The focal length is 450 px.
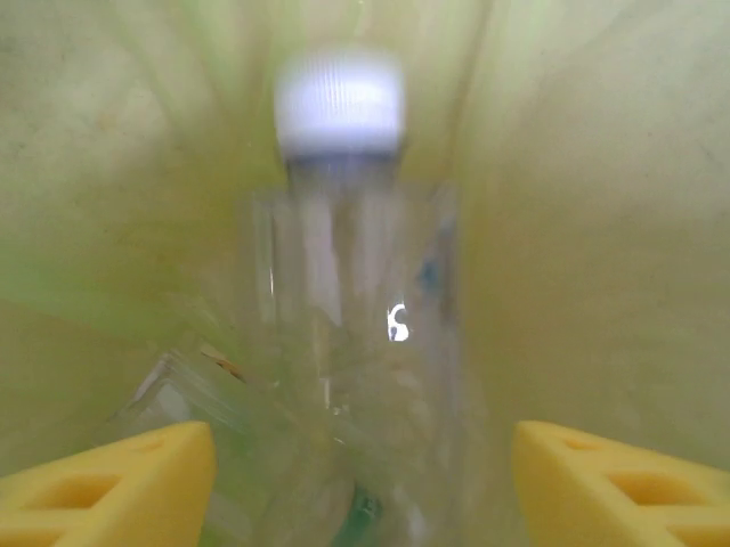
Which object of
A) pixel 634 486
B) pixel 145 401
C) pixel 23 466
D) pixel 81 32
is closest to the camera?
pixel 634 486

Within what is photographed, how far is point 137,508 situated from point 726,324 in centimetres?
13.5

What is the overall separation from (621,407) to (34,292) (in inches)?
7.98

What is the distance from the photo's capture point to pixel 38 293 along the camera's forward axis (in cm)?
15.2

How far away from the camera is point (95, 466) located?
7.0 cm

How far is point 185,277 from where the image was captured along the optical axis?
21.6 centimetres

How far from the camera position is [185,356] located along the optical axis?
20.8cm

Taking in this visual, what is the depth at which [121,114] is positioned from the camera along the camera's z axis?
126mm

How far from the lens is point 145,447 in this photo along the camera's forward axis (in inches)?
3.02

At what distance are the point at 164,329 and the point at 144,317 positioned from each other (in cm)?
1.1

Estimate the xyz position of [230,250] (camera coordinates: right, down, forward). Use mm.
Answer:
(-63, -12, 220)

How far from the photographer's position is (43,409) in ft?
0.549

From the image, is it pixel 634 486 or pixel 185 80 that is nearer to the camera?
pixel 634 486

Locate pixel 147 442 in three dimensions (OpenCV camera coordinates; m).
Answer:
(-0.037, 0.030, 0.078)

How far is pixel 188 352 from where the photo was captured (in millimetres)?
208

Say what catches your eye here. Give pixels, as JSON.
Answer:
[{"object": "yellow-green bag", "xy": [593, 229]}]

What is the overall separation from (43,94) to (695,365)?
0.601ft

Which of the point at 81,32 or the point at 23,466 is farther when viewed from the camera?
the point at 23,466
